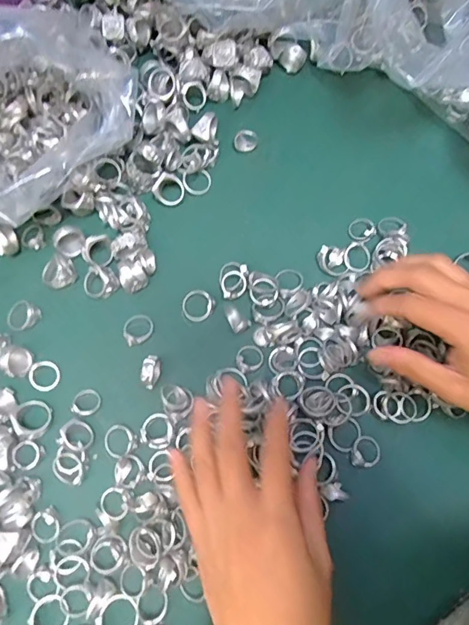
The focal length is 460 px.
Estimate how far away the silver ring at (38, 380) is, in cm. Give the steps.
Edge pixels: (27, 376), (61, 376)
Real span ~ 2.6 cm
Span in the image = 61 - 27 = 34 px
Distance = focal length * real span / span in the image = 460 * 2.6 / 34 = 35.2 cm
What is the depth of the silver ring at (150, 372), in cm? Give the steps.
Edge pixels: (154, 355), (147, 389)
Real span ~ 2.6 cm
Span in the image = sqrt((154 - 147)**2 + (389 - 355)**2) = 35 px
Distance = focal length * real span / span in the image = 460 * 2.6 / 35 = 34.2 cm
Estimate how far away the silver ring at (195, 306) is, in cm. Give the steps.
Edge pixels: (181, 306), (215, 306)
Real span ~ 2.7 cm
Span in the image = 215 - 181 = 34 px
Distance = focal length * real span / span in the image = 460 * 2.7 / 34 = 36.5 cm
